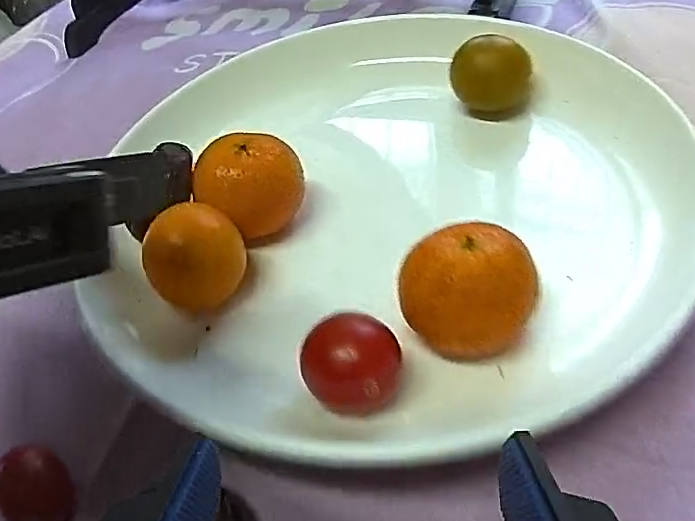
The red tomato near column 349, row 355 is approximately 30 mm in width.
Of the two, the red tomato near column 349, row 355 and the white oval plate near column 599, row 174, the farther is the white oval plate.
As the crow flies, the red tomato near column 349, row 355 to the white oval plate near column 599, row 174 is 144 mm.
